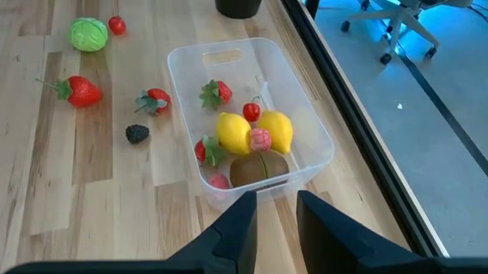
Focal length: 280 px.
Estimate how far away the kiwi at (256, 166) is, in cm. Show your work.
True size ≈ 6.3 cm
Endpoints: (230, 174), (284, 158)
Size in the image = √((284 - 230)² + (174 - 158)²) = 56 px
Distance from the camera = focal length × true size / size in the image = 280 × 6.3 / 56 = 31.5 cm
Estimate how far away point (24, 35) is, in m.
0.415
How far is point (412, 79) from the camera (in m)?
1.787
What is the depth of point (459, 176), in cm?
143.5
